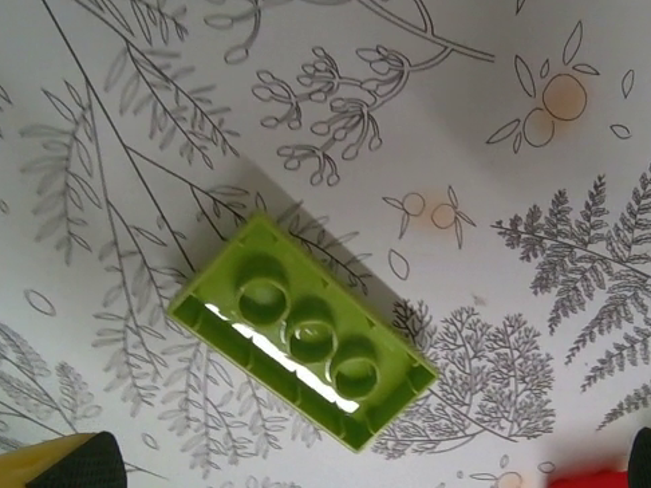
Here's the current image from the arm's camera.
**Could you estimate how far the mid-frame lime brick at pixel (300, 330) is from the camera (centimetres)? Use a full sentence.**
The mid-frame lime brick at pixel (300, 330) appears at a camera distance of 13.2 cm.

**Guess how far the surface at (8, 421) is from the lens. Use centimetres. Use a full sentence.**
Looking through the camera, the surface at (8, 421) is about 14.0 cm away.

**i need the depth for the surface at (103, 305)
Use centimetres. Use a full sentence.**
The picture puts the surface at (103, 305) at a depth of 13.4 cm.

**Which of these is closer to the viewer: the surface at (362, 173) or the surface at (233, 481)? Use a full sentence.**
Comparing the surface at (362, 173) and the surface at (233, 481), the smaller distance from the camera belongs to the surface at (362, 173).

**Length of the straight line joining the mid-frame lime brick at pixel (300, 330) and the surface at (544, 216) (centimetres)? Use a full sentence.**
The straight-line distance between the mid-frame lime brick at pixel (300, 330) and the surface at (544, 216) is 7.4 cm.

**Is the surface at (83, 404) less than 30 cm away from where the picture was taken? Write 1 for yes and 0 for no.**
1

**Please verify whether the lens is less than 23 cm from the surface at (544, 216). Write 1 for yes and 0 for no.**
1

**Quick sanity check: the surface at (138, 384) more than 20 cm out from the camera? Write 1 for yes and 0 for no.**
0

